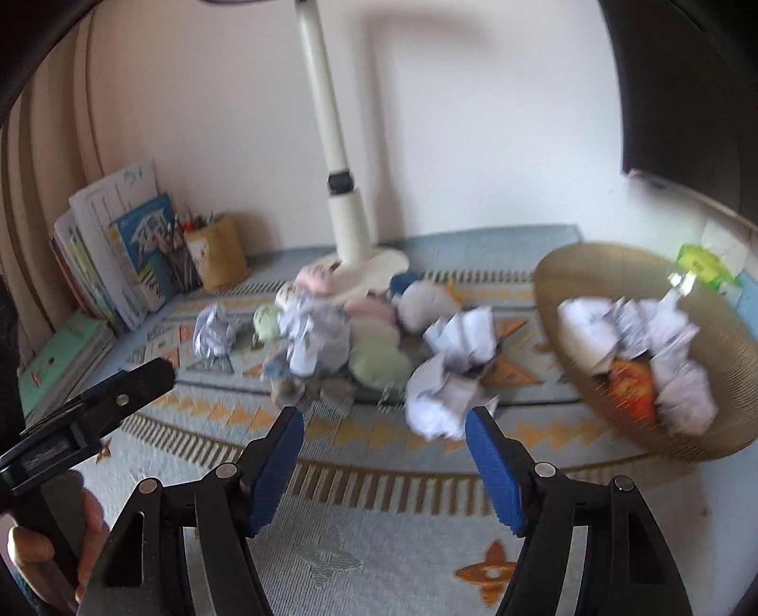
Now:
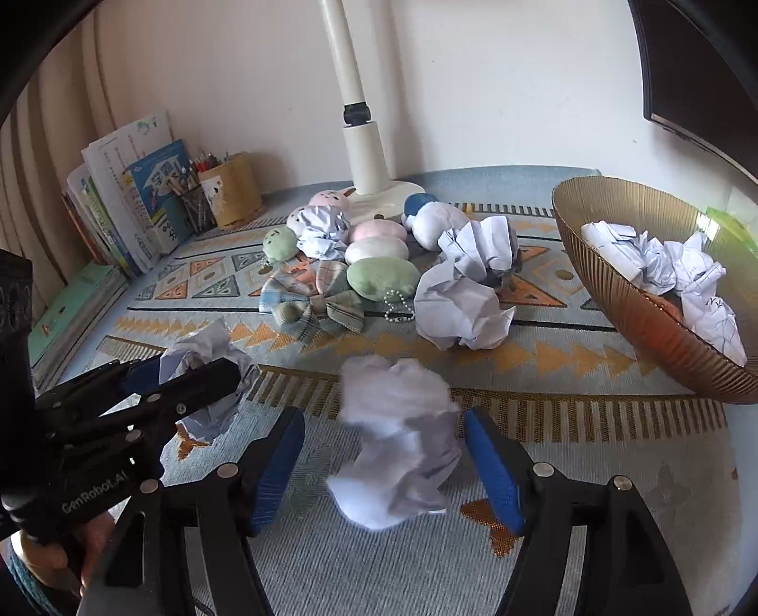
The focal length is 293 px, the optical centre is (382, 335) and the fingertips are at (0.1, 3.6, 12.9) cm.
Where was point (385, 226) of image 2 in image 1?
[374, 311]
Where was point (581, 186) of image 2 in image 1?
[560, 259]
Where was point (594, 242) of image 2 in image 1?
[569, 324]
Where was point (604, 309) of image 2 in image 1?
[578, 383]
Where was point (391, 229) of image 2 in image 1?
[379, 314]
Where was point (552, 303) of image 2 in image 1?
[530, 380]
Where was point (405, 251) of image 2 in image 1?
[394, 338]
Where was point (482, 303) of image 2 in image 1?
[467, 401]
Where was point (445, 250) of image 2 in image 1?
[432, 343]
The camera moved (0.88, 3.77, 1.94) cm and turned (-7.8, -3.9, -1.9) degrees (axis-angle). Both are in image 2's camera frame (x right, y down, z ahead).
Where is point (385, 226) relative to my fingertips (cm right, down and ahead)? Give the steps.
Match in image 1: (374, 311)
Lens distortion: too large to triangulate
Estimated depth ≈ 26.0 cm
Right of the camera ≈ 0.3 cm
Down from the camera ≈ -10.2 cm
Offset = (right, down, depth) - fingertips = (0.3, -10.2, 26.0) - (0.1, 3.6, 12.9) = (0.2, -13.8, 13.1) cm
Between the fingers? no
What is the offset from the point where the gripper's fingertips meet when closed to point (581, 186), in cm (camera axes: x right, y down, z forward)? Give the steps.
Match in image 1: (560, 259)
Lens distortion: too large to triangulate
Estimated depth ≈ 20.2 cm
Right of the camera ≈ 18.9 cm
Down from the camera ≈ -14.1 cm
Offset = (right, down, depth) - fingertips = (18.9, -14.1, 20.2) - (0.1, 3.6, 12.9) = (18.8, -17.7, 7.3) cm
Between the fingers? no
